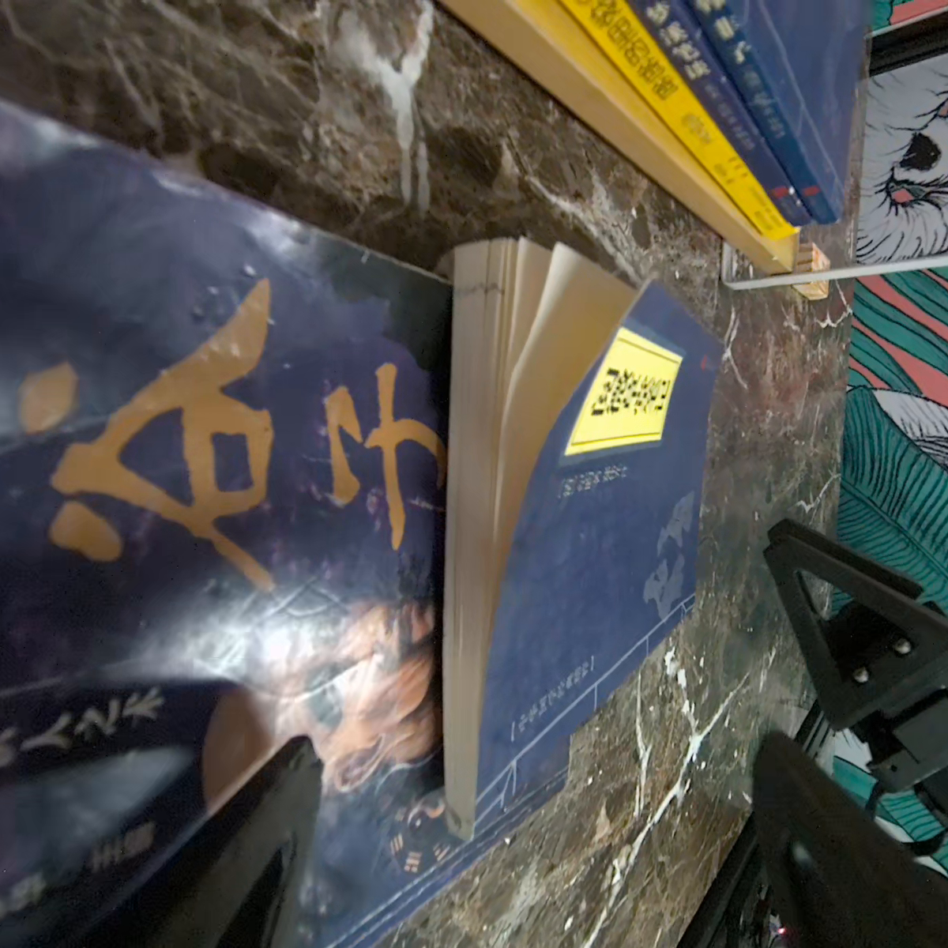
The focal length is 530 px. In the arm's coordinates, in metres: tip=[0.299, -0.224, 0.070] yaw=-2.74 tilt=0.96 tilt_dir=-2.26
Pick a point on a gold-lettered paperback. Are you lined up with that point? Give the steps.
Gold-lettered paperback: at (117, 411)
Where the gripper would land if lowered straight down: (382, 691)
Offset right in the picture ≈ -0.047 m
Offset up in the picture ≈ 0.058 m
Picture right, in the arm's axes = (cos(yaw), sin(yaw)) = (cos(-2.74), sin(-2.74)) = (-0.920, -0.391)
Picture up, in the arm's axes = (-sin(yaw), cos(yaw)) = (0.391, -0.920)
Move = offset right × picture right + offset up × picture up = -0.047 × (-0.920, -0.391) + 0.058 × (0.391, -0.920) = (0.066, -0.035) m
Goal = tip + move = (0.299, -0.224) + (0.066, -0.035) = (0.365, -0.259) m
Length of the move = √(0.066² + (-0.035)²) = 0.075 m
Lined up (within 0.02 m)? 0.075 ≥ 0.02, so no
